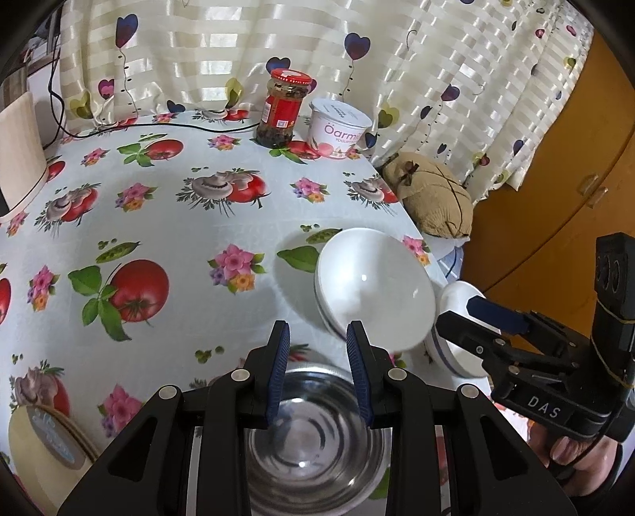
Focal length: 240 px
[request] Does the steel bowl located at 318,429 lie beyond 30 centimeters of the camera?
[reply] no
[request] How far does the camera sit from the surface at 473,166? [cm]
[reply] 67 centimeters
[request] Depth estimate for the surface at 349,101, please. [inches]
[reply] 18 inches
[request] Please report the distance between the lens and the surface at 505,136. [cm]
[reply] 52 centimeters
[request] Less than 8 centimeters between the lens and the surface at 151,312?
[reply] no
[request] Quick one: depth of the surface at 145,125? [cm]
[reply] 33 centimeters
